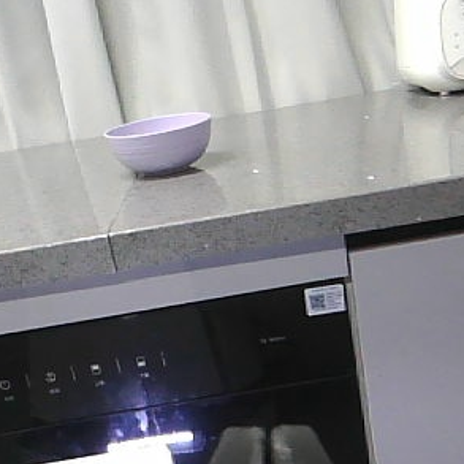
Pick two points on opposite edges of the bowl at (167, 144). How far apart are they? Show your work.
Real size: about 11.2 cm
Opposite edges: (115, 152), (207, 138)
Apparent size = sqrt((207 - 115)^2 + (152 - 138)^2) = 93 px
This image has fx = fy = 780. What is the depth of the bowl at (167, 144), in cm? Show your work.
Depth = focal length * real size / apparent size = 780 * 11.2 / 93 = 93.9 cm
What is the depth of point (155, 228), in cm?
75.3
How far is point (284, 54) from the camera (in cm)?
133.6
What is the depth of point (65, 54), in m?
1.302
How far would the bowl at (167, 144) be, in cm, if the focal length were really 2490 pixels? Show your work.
Depth = focal length * real size / apparent size = 2490 * 11.2 / 93 = 299.9 cm
